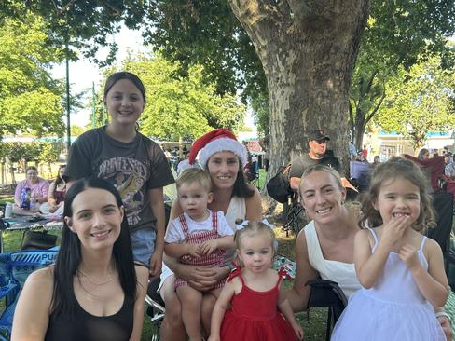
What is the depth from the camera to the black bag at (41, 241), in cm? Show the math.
Opposite edges: (22, 240), (57, 240)
True span across the line of sight ≈ 33.0 cm
Apparent span = 57 − 22 = 35 px
Focal length ≈ 410 px
Distance from the camera = focal length × true span ÷ apparent span = 410 × 33.0 ÷ 35 = 386.6 cm
